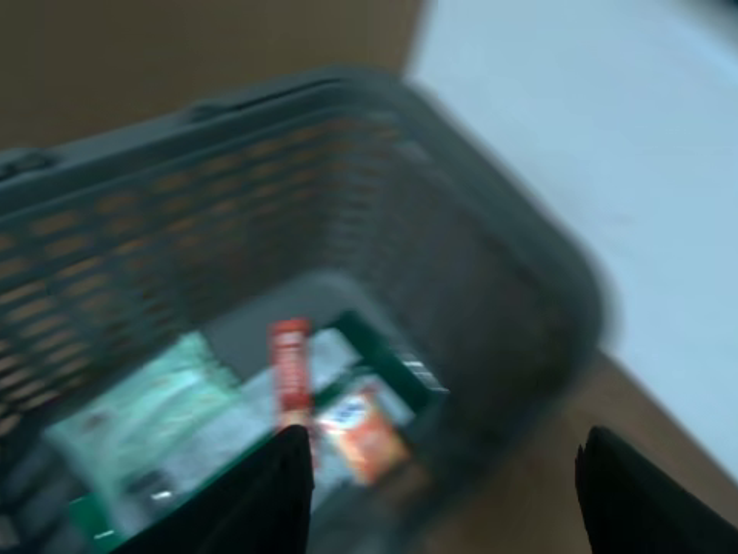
If the red tube slid straight away from the gripper, which way would it move across this image, left or right?
Answer:
left
In a frame centered on the orange packet located at column 362, row 431 with image x pointing right, is the x coordinate of the pale green packet located at column 148, row 416 positive or negative?
Answer:
negative
If a robot sorting these two by position mixed up its rule and ordered them right-to-left instead of left-to-right, which comes first, the pale green packet located at column 148, row 416 or the orange packet located at column 362, row 431?
Answer:
the orange packet
Gripper yanks the red tube sideways, camera view: which way does it go, left or right?
Answer:
right
